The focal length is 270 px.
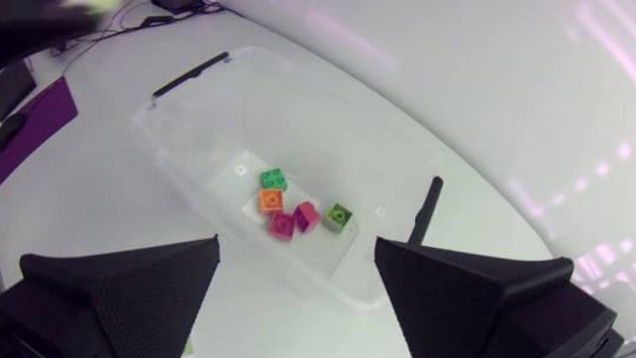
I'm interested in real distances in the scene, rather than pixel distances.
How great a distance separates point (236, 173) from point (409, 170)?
10.10 inches

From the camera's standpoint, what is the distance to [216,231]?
0.345 metres

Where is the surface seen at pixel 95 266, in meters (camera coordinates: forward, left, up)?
(0.041, 0.049, -0.020)

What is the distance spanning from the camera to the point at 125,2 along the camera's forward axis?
2.391 ft

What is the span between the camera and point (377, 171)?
12.57 inches

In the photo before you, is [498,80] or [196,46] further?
[196,46]

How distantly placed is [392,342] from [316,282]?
23.4cm

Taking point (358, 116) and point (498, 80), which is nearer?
point (358, 116)

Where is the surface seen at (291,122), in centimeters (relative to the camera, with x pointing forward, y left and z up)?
(34.3, 3.4, 7.5)

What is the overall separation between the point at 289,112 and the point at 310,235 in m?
0.172

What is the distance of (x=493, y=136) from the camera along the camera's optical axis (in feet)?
1.551

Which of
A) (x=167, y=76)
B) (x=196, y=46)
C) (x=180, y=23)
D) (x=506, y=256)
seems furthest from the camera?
(x=180, y=23)

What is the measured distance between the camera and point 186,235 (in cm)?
33.0

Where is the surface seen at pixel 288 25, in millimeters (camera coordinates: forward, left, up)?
(649, 77, 428)

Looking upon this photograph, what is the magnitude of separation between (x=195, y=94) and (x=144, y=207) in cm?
19.7

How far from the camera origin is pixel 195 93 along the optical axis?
0.267 metres

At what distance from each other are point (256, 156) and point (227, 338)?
0.924ft

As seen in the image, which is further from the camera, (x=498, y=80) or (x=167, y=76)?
(x=167, y=76)

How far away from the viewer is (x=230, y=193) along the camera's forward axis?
1.249 ft

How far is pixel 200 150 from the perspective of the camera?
1.087 ft

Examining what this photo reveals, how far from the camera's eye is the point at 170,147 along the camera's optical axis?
0.908 ft

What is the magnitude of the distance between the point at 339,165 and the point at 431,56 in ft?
1.096

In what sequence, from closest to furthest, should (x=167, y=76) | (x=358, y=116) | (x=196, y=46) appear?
(x=358, y=116) → (x=167, y=76) → (x=196, y=46)
